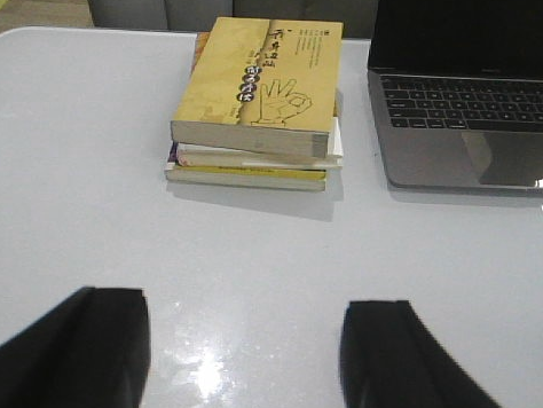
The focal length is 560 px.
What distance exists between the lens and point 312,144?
50.3 centimetres

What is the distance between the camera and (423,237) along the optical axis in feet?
1.649

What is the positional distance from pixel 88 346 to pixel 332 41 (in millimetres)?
563

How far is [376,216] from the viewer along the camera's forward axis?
1.708 feet

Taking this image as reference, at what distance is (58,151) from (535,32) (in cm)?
54.9

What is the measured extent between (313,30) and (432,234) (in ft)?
0.888

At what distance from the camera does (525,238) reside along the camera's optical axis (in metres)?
0.509

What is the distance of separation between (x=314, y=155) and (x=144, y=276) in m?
0.185

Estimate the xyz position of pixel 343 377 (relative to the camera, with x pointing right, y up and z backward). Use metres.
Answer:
(0.014, -0.034, -0.111)

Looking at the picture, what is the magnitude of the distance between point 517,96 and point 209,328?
18.06 inches

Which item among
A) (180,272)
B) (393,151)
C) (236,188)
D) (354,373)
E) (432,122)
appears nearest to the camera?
(354,373)

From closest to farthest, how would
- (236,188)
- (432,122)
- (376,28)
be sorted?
(236,188)
(432,122)
(376,28)

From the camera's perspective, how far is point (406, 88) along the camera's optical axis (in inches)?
26.11

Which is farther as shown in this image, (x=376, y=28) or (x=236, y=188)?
(x=376, y=28)

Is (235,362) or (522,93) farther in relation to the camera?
(522,93)

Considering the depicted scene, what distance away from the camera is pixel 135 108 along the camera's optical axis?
62.9cm

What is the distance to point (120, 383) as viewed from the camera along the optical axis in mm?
89

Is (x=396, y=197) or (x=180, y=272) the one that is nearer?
(x=180, y=272)

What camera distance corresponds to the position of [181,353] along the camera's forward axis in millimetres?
405

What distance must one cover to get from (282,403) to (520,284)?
8.89 inches

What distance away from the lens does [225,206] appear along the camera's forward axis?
52.0 centimetres

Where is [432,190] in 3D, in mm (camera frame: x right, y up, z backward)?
(155, 13, -549)

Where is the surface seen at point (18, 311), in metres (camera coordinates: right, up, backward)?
(-0.193, -0.082, -0.425)
